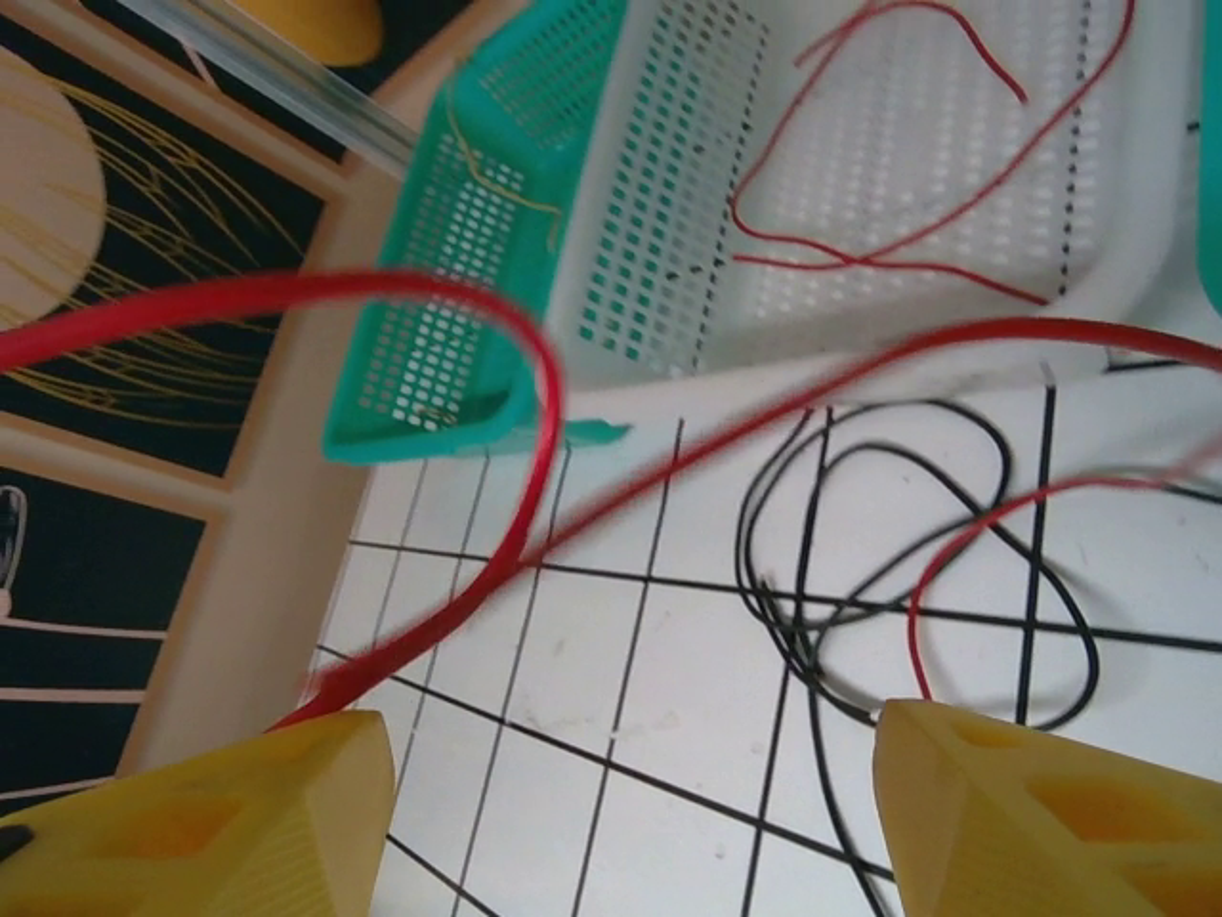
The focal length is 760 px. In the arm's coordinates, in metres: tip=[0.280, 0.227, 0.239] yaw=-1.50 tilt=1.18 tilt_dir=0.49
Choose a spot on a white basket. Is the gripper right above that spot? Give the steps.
White basket: pixel (663, 325)
Where the gripper would land: (1146, 843)
Error right in the image ≈ -0.133 m
Error up in the image ≈ 0.260 m
Image right, in the arm's axes = (cos(yaw), sin(yaw)) = (cos(-1.50), sin(-1.50)) = (0.071, -0.997)
Image up, in the arm's axes = (-sin(yaw), cos(yaw)) = (0.997, 0.071)
Move = error right × image right + error up × image up = -0.133 × (0.071, -0.997) + 0.260 × (0.997, 0.071) = (0.250, 0.151) m
New position = tip + move = (0.280, 0.227) + (0.250, 0.151) = (0.530, 0.378) m
Length of the move = √(0.250² + 0.151²) = 0.292 m
Lined up (within 0.02 m)? 0.292 ≥ 0.02, so no
